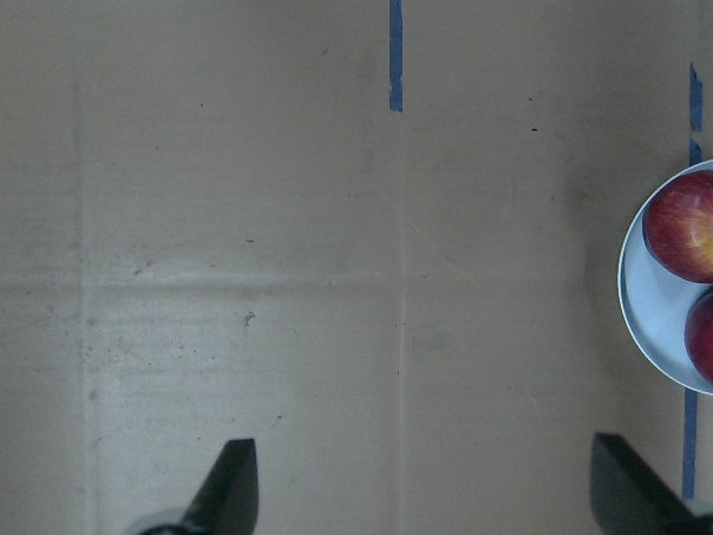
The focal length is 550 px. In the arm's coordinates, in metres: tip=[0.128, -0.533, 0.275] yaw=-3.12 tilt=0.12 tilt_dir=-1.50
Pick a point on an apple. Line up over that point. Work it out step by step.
Apple: pixel (699, 221)
Going straight down, the gripper lands at: (399, 335)
Gap right in the image ~ 0.197 m
Gap up in the image ~ 0.080 m
Image right, in the arm's axes = (cos(yaw), sin(yaw)) = (cos(-3.12), sin(-3.12)) = (-1.000, -0.022)
Image up, in the arm's axes = (-sin(yaw), cos(yaw)) = (0.022, -1.000)
Move = gap right * image right + gap up * image up = 0.197 * (-1.000, -0.022) + 0.080 * (0.022, -1.000) = (-0.195, -0.084) m
Target = tip + move = (0.128, -0.533) + (-0.195, -0.084) = (-0.067, -0.617) m
Length of the move = sqrt((-0.195)**2 + (-0.084)**2) = 0.212 m
Lined up before the move (within 0.02 m)? 0.212 >= 0.02, so no
